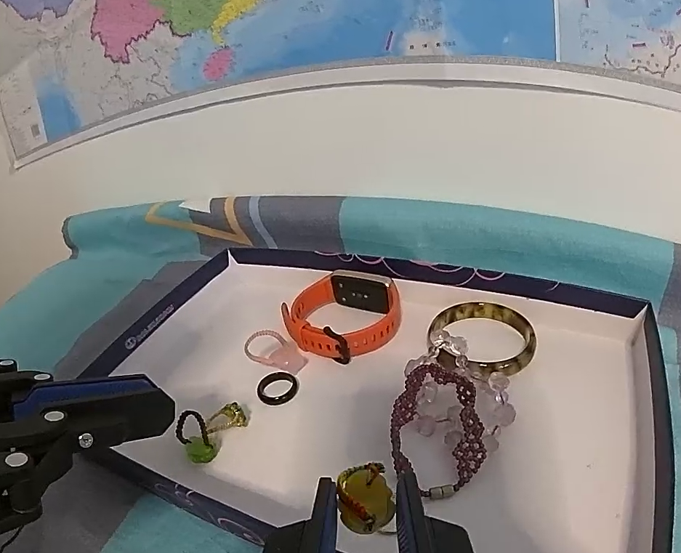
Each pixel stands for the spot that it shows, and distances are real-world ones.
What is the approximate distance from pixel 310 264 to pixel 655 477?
0.246 m

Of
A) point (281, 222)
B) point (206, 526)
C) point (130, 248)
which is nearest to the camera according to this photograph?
point (206, 526)

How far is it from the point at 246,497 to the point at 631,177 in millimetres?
307

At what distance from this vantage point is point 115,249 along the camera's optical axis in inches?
19.69

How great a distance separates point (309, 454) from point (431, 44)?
0.277 metres

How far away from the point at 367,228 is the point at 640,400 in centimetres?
23.1

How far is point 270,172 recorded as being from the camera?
395 millimetres

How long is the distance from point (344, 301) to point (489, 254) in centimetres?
11.1

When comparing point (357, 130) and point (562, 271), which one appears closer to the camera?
point (562, 271)

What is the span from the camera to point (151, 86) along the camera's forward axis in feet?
1.336

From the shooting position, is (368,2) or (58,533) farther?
(368,2)

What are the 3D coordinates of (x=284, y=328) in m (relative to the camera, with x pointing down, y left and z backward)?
(0.033, 0.036, -0.281)

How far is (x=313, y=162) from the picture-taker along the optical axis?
371mm

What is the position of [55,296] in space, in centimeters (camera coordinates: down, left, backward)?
(0.5, 31.0, -41.7)

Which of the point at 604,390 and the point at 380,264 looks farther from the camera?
the point at 380,264

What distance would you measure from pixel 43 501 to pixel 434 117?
1.156ft

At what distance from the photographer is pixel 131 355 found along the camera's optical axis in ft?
0.847

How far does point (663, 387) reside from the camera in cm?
15.8

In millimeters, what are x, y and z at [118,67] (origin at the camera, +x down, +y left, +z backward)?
(-246, 241, -413)

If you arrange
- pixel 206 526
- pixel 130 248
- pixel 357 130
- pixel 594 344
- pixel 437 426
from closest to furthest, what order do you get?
1. pixel 206 526
2. pixel 437 426
3. pixel 594 344
4. pixel 357 130
5. pixel 130 248

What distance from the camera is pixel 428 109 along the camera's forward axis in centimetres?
30.8

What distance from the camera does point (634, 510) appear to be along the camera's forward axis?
5.33 inches

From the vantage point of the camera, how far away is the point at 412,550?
0.254 feet
